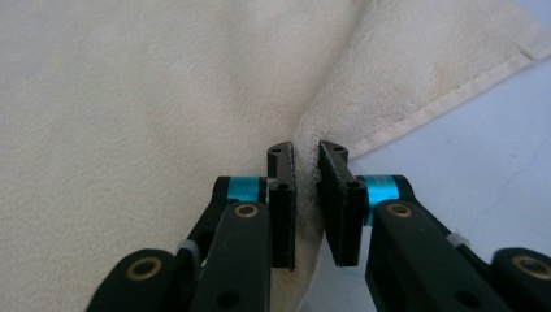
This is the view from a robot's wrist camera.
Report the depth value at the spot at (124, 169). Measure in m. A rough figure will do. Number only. 0.12
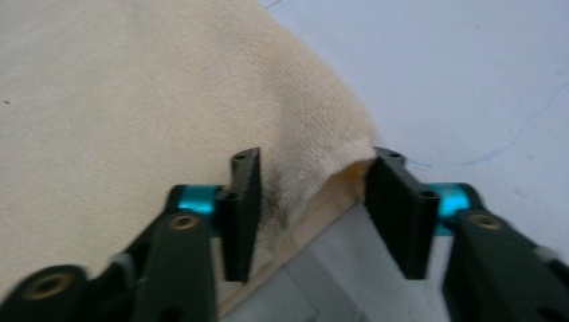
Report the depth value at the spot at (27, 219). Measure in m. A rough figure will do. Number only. 0.10
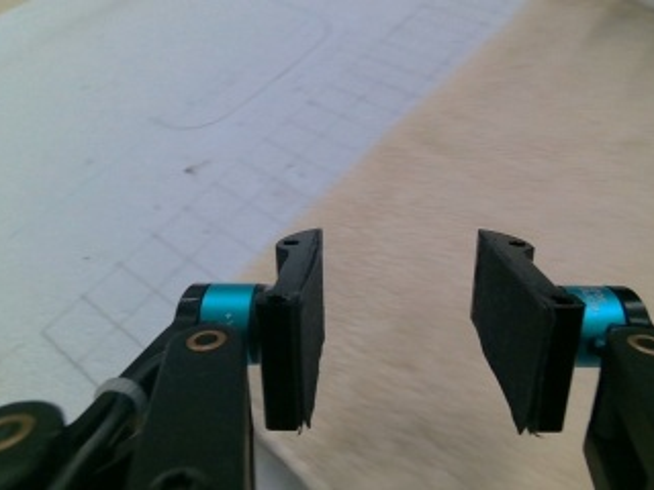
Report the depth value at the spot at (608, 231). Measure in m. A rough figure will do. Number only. 0.20
